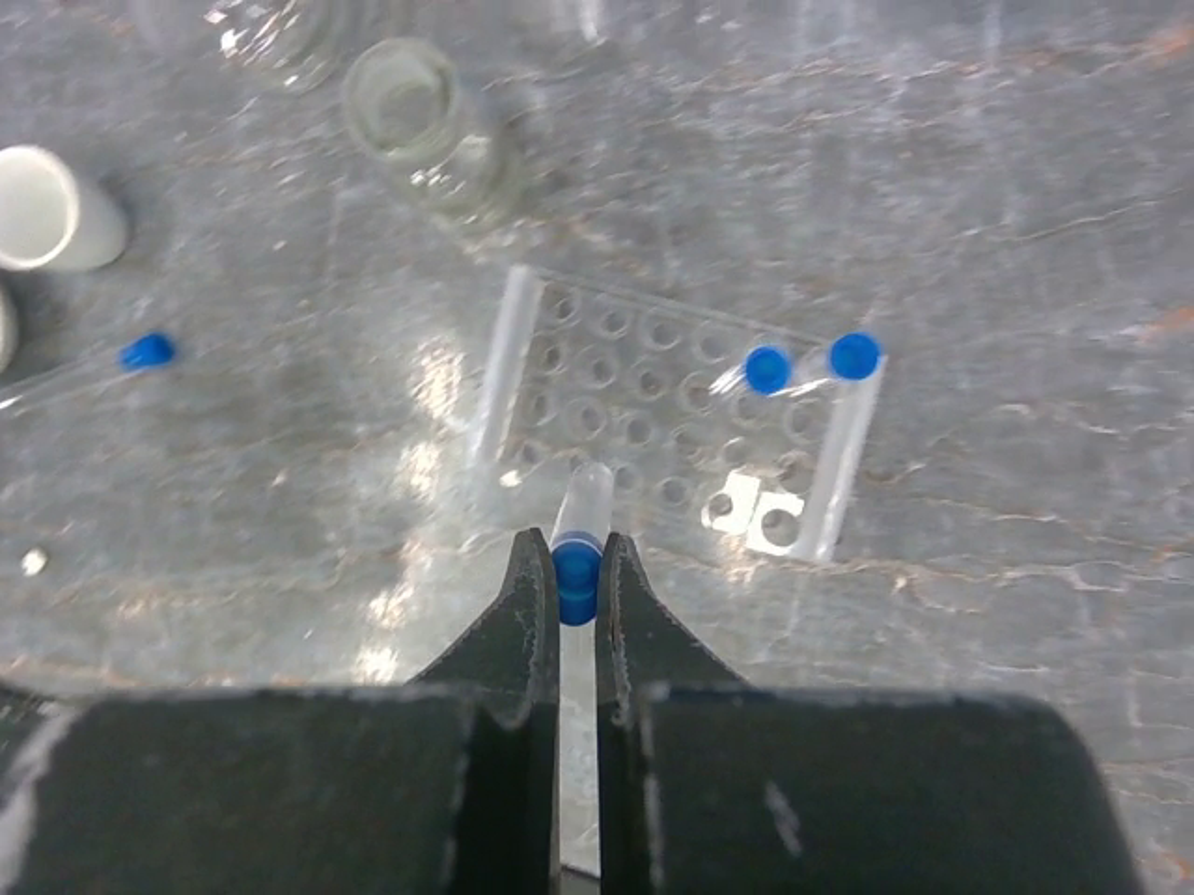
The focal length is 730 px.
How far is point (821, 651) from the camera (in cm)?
28.5
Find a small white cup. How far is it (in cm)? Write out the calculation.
Position in the image: (77, 228)
Opposite edges: (64, 163), (64, 269)
Size in the image = 269 − 163 = 106 px
Real size ≈ 3.9 cm
Depth = focal length × real size ÷ size in the image = 730 × 3.9 ÷ 106 = 26.9 cm
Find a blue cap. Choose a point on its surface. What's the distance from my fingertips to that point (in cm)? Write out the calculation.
Where the fingertips would meet: pixel (583, 551), depth ≈ 14.9 cm
Blue cap: pixel (855, 353), depth ≈ 19.8 cm
Ahead = object depth − fingertip depth = 19.8 − 14.9 = 4.9 cm
Right of the fingertips ≈ 7.3 cm
Down from the fingertips ≈ -4.7 cm
Total distance = √(ahead² + right² + down²) = √(4.9² + 7.3² + (-4.7)²) = 10.0 cm
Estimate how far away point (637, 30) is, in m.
0.280
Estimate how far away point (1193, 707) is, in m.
0.272
